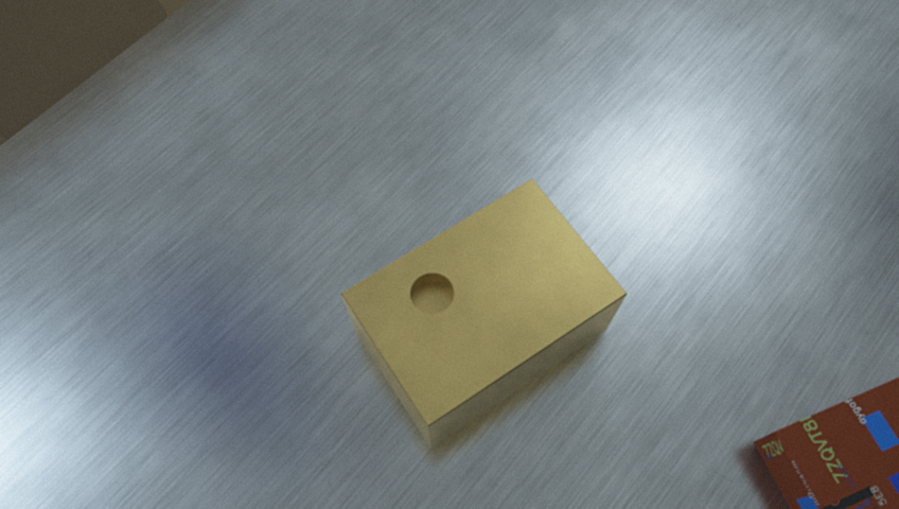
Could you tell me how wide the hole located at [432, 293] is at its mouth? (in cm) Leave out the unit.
2.2

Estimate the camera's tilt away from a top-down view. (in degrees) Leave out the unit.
24

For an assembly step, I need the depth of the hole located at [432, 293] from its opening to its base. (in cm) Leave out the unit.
1.2

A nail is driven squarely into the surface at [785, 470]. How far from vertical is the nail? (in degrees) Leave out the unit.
90

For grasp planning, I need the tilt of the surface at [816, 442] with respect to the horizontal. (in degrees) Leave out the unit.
0

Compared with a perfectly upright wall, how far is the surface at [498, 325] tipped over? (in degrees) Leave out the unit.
90

